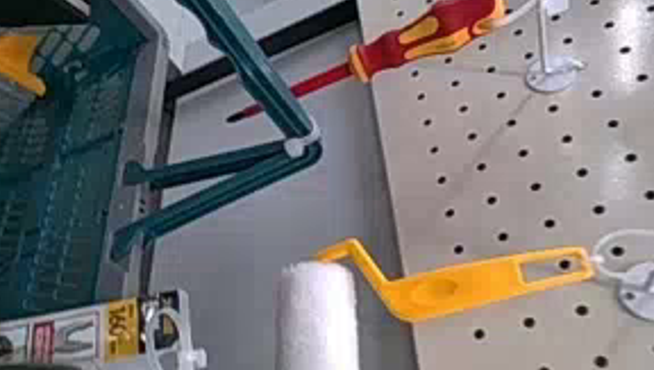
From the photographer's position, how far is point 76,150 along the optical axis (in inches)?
12.81

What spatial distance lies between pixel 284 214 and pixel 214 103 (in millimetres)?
214

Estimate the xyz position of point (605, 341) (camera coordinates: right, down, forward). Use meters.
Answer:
(0.148, 0.084, 0.251)

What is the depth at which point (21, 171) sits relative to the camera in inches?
13.55

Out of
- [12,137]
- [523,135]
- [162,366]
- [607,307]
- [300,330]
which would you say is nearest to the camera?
[162,366]

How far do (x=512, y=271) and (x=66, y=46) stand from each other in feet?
1.09

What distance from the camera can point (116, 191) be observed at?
0.28 metres

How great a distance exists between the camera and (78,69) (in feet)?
1.23

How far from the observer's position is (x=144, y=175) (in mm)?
279

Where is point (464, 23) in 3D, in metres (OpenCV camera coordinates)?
(0.084, -0.099, 0.306)

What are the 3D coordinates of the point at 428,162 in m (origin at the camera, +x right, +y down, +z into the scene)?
(0.076, -0.017, 0.368)

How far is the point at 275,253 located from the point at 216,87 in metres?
0.27

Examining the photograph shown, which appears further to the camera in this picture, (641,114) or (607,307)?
(641,114)

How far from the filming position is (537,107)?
0.35m

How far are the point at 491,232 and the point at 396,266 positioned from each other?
78mm

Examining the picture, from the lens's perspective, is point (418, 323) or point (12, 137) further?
point (12, 137)

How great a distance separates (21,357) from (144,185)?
0.342 feet

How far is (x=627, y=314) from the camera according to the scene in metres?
0.25

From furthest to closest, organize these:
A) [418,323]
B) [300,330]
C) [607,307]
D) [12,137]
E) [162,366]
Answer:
1. [12,137]
2. [418,323]
3. [607,307]
4. [300,330]
5. [162,366]

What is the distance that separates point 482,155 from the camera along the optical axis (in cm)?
35.0

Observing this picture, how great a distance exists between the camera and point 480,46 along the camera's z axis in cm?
41.0

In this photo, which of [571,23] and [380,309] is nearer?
[380,309]

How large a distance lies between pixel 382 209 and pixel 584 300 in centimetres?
17.0
